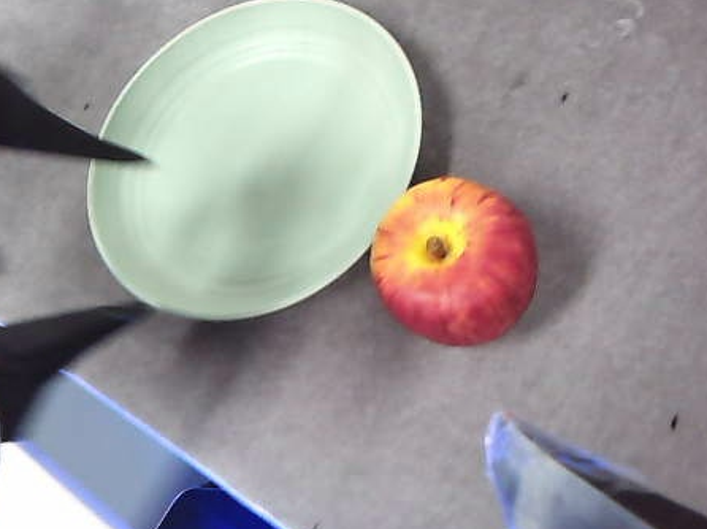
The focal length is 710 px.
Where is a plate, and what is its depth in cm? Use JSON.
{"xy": [260, 157], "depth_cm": 42.3}
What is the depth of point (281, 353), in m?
0.378
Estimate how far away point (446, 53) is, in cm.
39.8
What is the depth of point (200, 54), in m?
0.462
